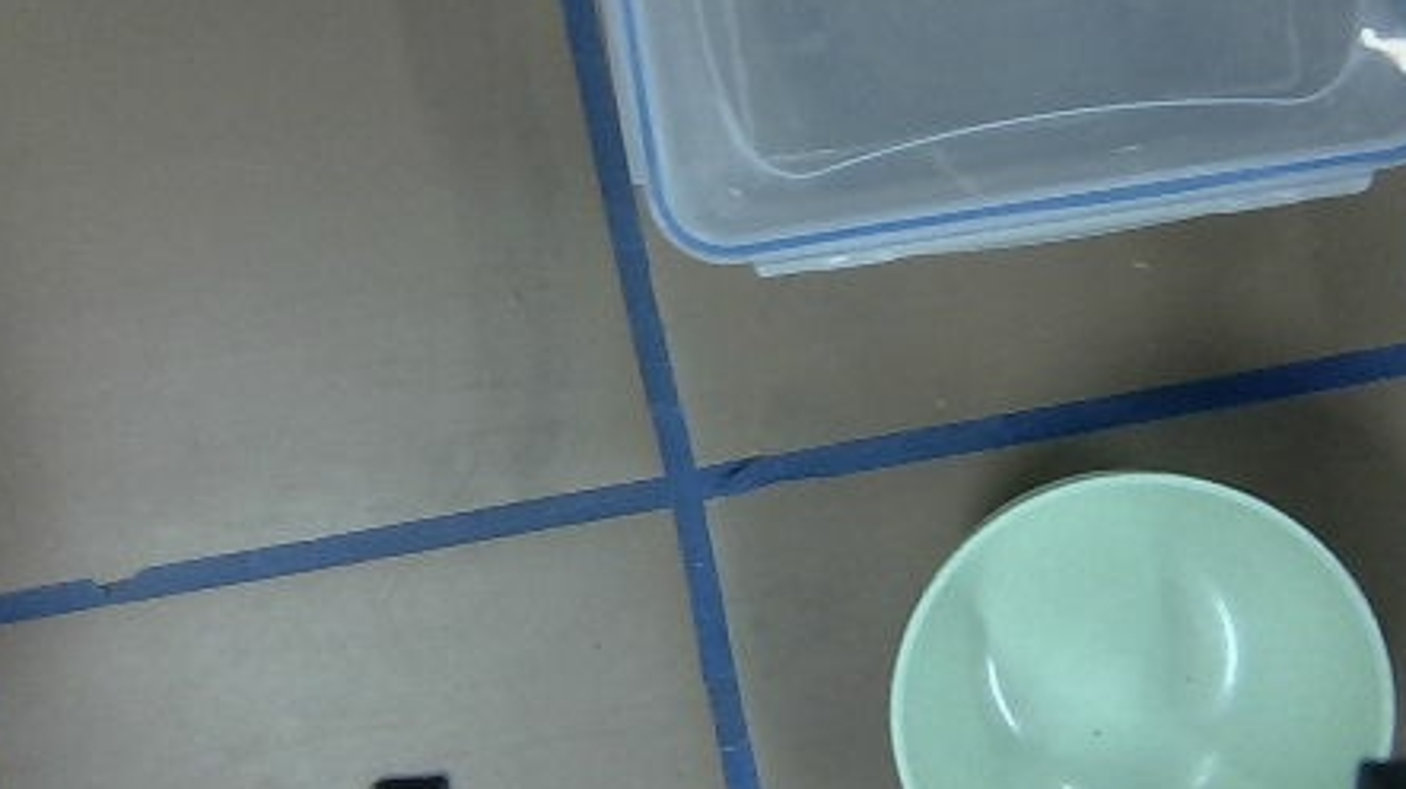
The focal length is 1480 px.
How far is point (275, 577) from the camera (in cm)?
46.6
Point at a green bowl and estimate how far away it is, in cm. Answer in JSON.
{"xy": [1143, 682], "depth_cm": 45.5}
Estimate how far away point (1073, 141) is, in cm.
37.3
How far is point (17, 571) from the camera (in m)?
0.469
